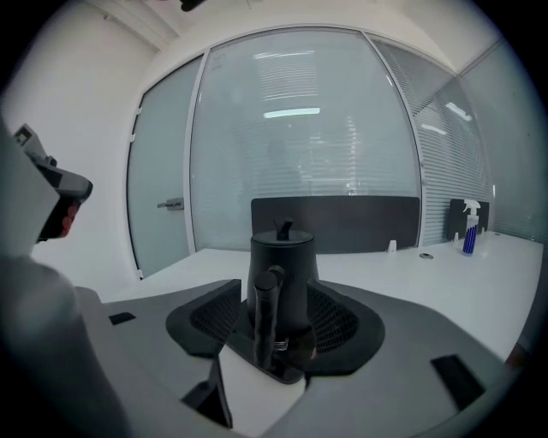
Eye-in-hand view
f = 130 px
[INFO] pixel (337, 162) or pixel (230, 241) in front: Pixel (337, 162)
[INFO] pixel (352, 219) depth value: 0.492 m
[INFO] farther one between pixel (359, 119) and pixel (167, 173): Pixel (167, 173)
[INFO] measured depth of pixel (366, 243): 0.492 m
